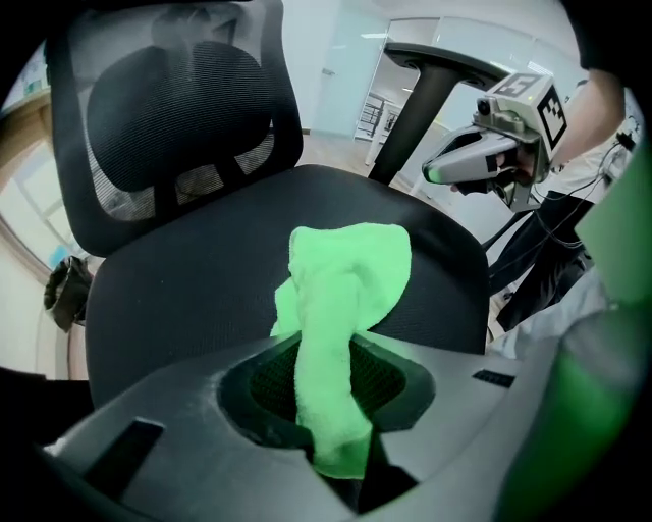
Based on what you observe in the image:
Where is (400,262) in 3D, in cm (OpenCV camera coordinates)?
(7.2, 0.4, 13.9)

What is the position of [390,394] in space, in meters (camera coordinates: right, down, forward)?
(0.030, 0.063, 0.054)

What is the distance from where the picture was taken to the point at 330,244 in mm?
140

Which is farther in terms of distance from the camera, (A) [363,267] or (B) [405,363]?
(A) [363,267]

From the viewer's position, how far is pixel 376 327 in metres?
0.12

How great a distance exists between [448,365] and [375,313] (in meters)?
0.08

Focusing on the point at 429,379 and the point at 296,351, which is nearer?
the point at 429,379

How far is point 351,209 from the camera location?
19.1 centimetres

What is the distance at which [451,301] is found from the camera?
0.13m

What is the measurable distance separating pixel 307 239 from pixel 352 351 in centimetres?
9.9

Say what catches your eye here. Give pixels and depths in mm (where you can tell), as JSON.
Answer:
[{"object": "seat", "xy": [174, 296]}, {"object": "cloth", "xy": [349, 273], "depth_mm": 124}]

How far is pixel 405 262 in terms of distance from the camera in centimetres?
13.9

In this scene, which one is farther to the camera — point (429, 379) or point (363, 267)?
point (363, 267)

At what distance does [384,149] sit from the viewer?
0.20 metres

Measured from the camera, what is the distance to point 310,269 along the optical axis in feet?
0.41

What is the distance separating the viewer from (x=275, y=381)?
66mm

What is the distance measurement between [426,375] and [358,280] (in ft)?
0.28

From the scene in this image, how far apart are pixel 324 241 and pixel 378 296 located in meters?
0.07
